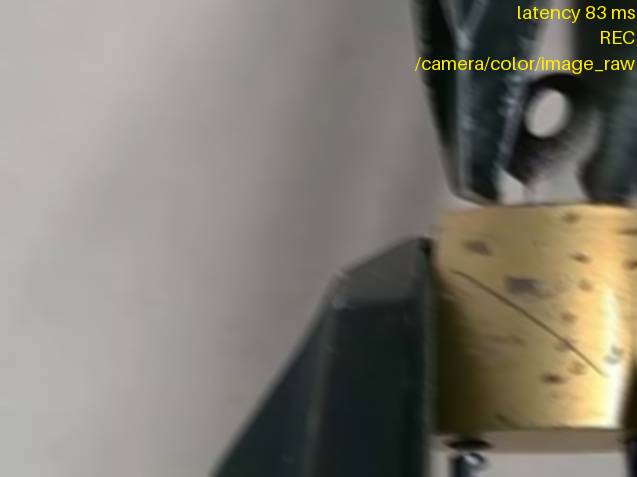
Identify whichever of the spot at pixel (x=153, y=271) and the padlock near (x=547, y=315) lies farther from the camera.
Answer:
the spot at pixel (x=153, y=271)
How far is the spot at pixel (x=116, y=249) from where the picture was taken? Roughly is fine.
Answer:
231 millimetres
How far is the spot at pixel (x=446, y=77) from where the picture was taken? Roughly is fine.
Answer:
96 millimetres
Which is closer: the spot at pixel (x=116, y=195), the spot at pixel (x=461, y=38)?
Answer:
the spot at pixel (x=461, y=38)
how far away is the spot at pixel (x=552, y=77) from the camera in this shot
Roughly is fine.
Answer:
101 millimetres
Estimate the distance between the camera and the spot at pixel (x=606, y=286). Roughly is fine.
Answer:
91 millimetres
